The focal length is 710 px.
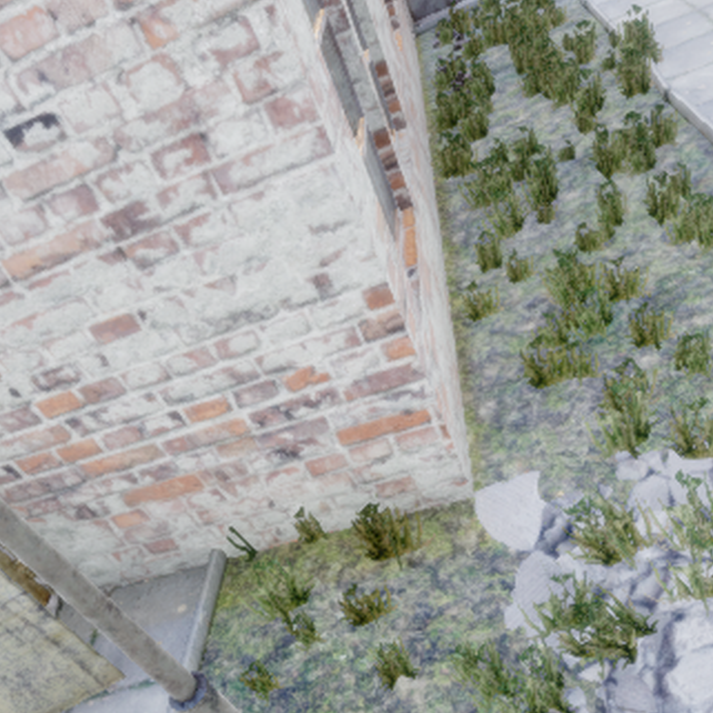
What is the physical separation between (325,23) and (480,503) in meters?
3.49

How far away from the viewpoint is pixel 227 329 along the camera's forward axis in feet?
13.9

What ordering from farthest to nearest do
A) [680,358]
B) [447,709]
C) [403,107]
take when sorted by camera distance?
[403,107]
[680,358]
[447,709]

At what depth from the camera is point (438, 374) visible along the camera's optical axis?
4947mm

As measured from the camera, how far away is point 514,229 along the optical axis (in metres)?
7.67

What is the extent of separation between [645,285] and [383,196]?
231 centimetres

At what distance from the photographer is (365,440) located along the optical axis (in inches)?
184

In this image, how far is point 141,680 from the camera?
15.5 feet

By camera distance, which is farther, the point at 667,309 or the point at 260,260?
the point at 667,309

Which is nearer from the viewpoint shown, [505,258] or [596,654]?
[596,654]

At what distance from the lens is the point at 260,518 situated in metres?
5.13

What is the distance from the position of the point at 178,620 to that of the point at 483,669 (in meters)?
2.40

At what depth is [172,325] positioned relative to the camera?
13.8 feet

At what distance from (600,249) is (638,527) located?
3.47 meters

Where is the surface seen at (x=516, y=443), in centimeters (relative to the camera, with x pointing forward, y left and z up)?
(522, -119, -67)

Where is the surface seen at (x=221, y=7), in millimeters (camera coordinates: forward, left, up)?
(3331, 571, 1435)

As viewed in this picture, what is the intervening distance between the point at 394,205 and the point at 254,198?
2751mm

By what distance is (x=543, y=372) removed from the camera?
5.51 metres

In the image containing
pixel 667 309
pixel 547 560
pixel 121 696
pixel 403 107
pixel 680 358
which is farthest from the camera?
pixel 403 107

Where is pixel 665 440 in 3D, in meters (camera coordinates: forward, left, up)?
(4.70, -2.07, -0.59)

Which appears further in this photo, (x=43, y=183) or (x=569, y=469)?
(x=569, y=469)

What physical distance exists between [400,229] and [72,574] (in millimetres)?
4347

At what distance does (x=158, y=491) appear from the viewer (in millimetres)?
5003
